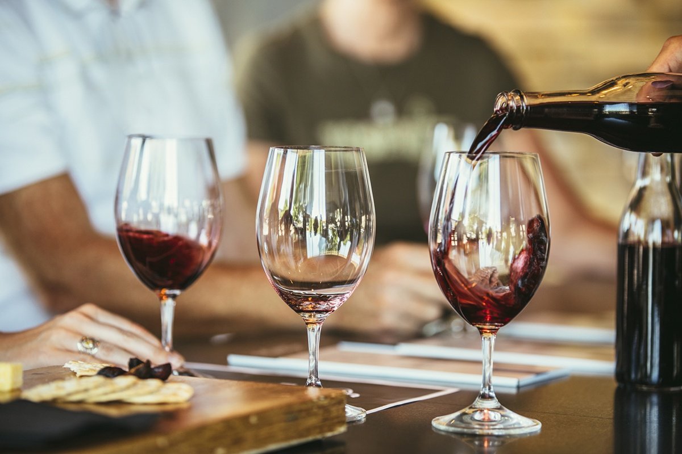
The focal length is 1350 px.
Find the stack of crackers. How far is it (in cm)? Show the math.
Location: (107, 389)
Edges: (23, 391), (193, 390)
Apparent span = sqrt((193 - 23)**2 + (391 - 390)**2) = 170 px
Physical span ~ 11.4 cm
Distance = focal length * physical span / apparent span = 1350 * 11.4 / 170 = 90.5 cm
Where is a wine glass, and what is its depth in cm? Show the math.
Location: (488, 262)
Edges: (486, 433), (490, 152)
Apparent span = sqrt((490 - 486)**2 + (433 - 152)**2) = 281 px
Physical span ~ 21.1 cm
Distance = focal length * physical span / apparent span = 1350 * 21.1 / 281 = 101.4 cm
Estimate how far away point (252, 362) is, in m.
1.293
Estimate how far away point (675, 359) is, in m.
1.177
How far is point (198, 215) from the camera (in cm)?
120.7
